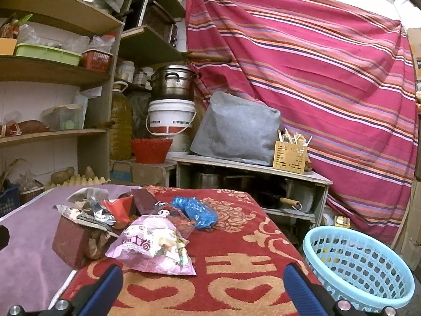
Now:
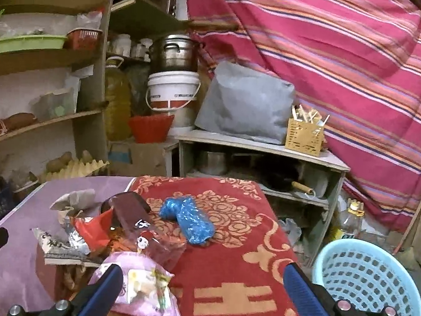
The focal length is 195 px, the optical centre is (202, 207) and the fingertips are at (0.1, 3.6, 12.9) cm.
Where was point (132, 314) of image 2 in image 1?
[153, 271]
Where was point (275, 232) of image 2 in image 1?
[268, 223]
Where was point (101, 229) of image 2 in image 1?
[123, 209]
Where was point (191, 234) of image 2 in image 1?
[198, 219]
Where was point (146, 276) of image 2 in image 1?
[169, 233]
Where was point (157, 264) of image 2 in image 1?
[177, 229]
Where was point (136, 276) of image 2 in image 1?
[160, 234]
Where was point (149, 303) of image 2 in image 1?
[170, 258]
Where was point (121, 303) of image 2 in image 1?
[146, 256]
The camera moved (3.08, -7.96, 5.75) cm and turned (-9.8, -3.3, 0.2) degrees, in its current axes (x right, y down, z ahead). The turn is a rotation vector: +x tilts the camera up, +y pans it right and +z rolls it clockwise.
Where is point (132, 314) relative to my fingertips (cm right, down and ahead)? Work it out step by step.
In image 1: (153, 271)
Lens distortion: too large to triangulate
Estimated depth ≈ 18.3 cm
Right of the camera ≈ -7.8 cm
Down from the camera ≈ 11.9 cm
From the fingertips = (right, down, depth) - fingertips = (-7.8, 11.9, 18.3) - (0.1, 3.6, 12.9) = (-7.9, 8.3, 5.4) cm
Would the fingertips close on that exact spot? no
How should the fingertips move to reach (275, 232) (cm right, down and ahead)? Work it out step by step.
In image 1: (268, 223)
Lens distortion: small
Corrected for the turn = (268, 223) rotated by (9.8, 3.3, -0.2) degrees = (281, 189)
Parallax in y = 189 - 232 = -43 px
Pixels from centre = 189 - 207 = -18 px
Depth = (focal length * move down - pixels from centre * move ahead) / parallax = (195 * (-7.96) - (-18) * 5.75) / (-43) = (-1552.2 - (-103.5)) / (-43) = -1448.7 / (-43) = 33.7 cm
Right of the camera ≈ 13.5 cm
Down from the camera ≈ 4.7 cm
From the fingertips = (right, down, depth) - fingertips = (13.5, 4.7, 33.7) - (0.1, 3.6, 12.9) = (13.4, 1.1, 20.8) cm
Would the fingertips close on that exact spot? no
